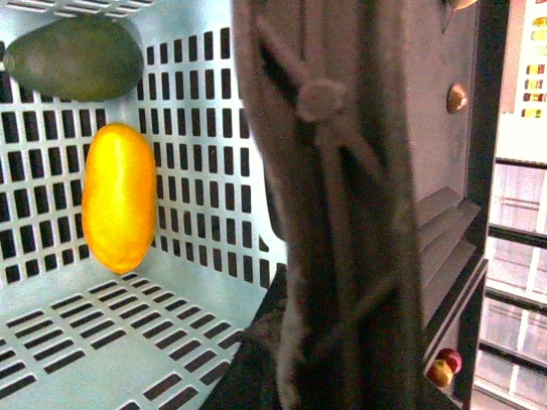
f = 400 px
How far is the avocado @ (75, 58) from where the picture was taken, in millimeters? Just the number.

268

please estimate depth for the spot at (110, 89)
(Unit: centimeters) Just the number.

30

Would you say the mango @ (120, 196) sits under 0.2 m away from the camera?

No

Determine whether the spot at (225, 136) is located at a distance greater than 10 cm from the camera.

Yes

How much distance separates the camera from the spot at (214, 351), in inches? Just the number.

11

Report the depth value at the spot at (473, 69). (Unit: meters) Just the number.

1.10

